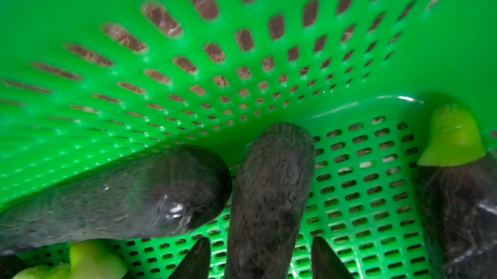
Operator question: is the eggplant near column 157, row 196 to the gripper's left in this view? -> yes
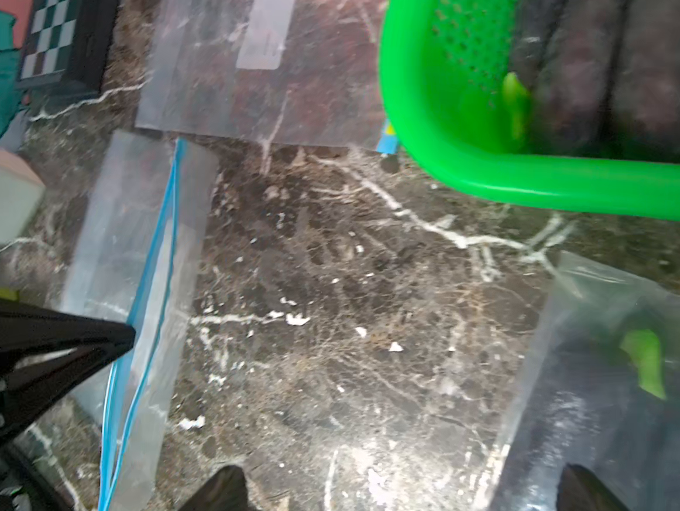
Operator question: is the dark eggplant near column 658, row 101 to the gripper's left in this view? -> no
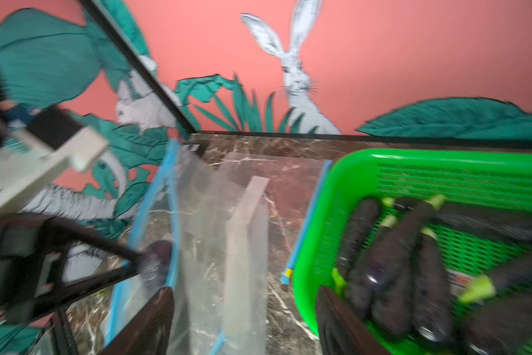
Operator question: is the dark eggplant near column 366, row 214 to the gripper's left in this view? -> no
